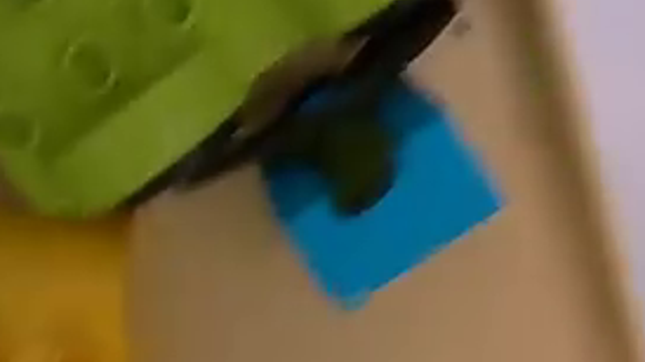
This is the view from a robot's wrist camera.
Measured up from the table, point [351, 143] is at 1.5 inches.
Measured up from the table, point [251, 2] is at 0.7 inches.
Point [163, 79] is 1.0 inches above the table.
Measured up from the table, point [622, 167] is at 0.0 inches.
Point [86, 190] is 0.9 inches above the table.
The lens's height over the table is 6.9 inches.
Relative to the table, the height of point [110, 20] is 0.8 inches.
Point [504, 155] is 0.0 inches above the table.
